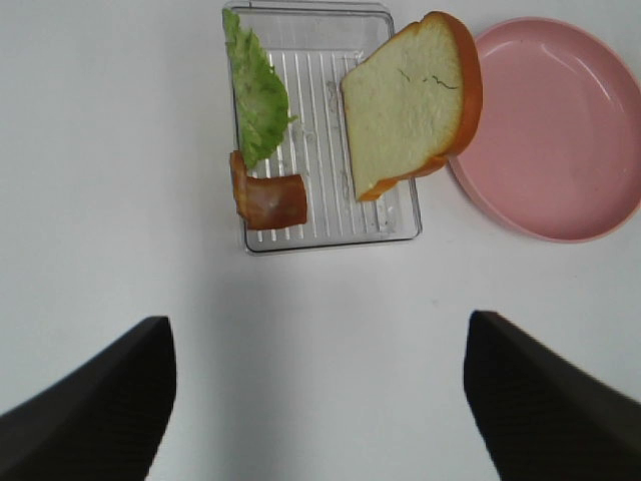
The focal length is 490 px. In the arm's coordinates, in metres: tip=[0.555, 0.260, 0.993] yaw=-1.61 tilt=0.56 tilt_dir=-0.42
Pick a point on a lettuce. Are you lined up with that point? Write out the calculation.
Lettuce: at (261, 94)
Going straight down, the gripper lands at: (232, 310)
Error right in the picture ~ 0.016 m
Error up in the picture ~ 0.172 m
Picture right, in the arm's axes = (cos(yaw), sin(yaw)) = (cos(-1.61), sin(-1.61)) = (-0.039, -0.999)
Picture up, in the arm's axes = (-sin(yaw), cos(yaw)) = (0.999, -0.039)
Move = error right * picture right + error up * picture up = 0.016 * (-0.039, -0.999) + 0.172 * (0.999, -0.039) = (0.171, -0.023) m
Target = tip + move = (0.555, 0.260) + (0.171, -0.023) = (0.726, 0.237) m
Length of the move = sqrt(0.171**2 + (-0.023)**2) = 0.173 m
Lined up (within 0.02 m)? 0.173 >= 0.02, so no
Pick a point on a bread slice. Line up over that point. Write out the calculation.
Bread slice: at (413, 97)
Going straight down, the gripper lands at: (232, 310)
Error right in the picture ~ 0.109 m
Error up in the picture ~ 0.146 m
Picture right, in the arm's axes = (cos(yaw), sin(yaw)) = (cos(-1.61), sin(-1.61)) = (-0.039, -0.999)
Picture up, in the arm's axes = (-sin(yaw), cos(yaw)) = (0.999, -0.039)
Move = error right * picture right + error up * picture up = 0.109 * (-0.039, -0.999) + 0.146 * (0.999, -0.039) = (0.142, -0.115) m
Target = tip + move = (0.555, 0.260) + (0.142, -0.115) = (0.697, 0.145) m
Length of the move = sqrt(0.142**2 + (-0.115)**2) = 0.183 m
Lined up before the move (within 0.02 m)? 0.183 >= 0.02, so no
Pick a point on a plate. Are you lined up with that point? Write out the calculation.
Plate: at (551, 164)
Going straight down, the gripper lands at: (232, 310)
Error right in the picture ~ 0.285 m
Error up in the picture ~ 0.133 m
Picture right, in the arm's axes = (cos(yaw), sin(yaw)) = (cos(-1.61), sin(-1.61)) = (-0.039, -0.999)
Picture up, in the arm's axes = (-sin(yaw), cos(yaw)) = (0.999, -0.039)
Move = error right * picture right + error up * picture up = 0.285 * (-0.039, -0.999) + 0.133 * (0.999, -0.039) = (0.122, -0.290) m
Target = tip + move = (0.555, 0.260) + (0.122, -0.290) = (0.677, -0.030) m
Length of the move = sqrt(0.122**2 + (-0.290)**2) = 0.315 m
Lined up (within 0.02 m)? 0.315 >= 0.02, so no
